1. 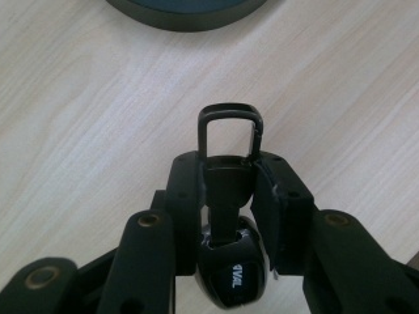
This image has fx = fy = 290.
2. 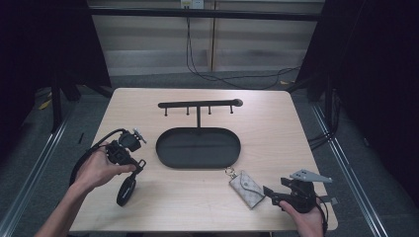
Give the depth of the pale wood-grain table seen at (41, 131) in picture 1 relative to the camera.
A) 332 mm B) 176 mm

B

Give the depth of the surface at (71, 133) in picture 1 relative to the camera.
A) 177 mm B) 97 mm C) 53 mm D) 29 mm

A

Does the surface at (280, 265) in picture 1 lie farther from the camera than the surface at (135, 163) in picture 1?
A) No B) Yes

A

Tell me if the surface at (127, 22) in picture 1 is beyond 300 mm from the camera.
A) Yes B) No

B

